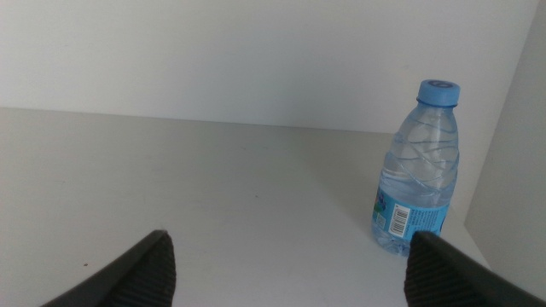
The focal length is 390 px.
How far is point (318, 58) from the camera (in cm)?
59.2
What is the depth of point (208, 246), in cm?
37.4
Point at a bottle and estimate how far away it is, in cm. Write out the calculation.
Location: (418, 178)
Edge pixels: (398, 253), (443, 81)
Span in the image = sqrt((443 - 398)^2 + (253 - 81)^2) = 178 px
Physical span ≈ 16.4 cm
Depth = focal length * physical span / span in the image = 390 * 16.4 / 178 = 35.9 cm
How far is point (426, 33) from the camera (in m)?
0.569
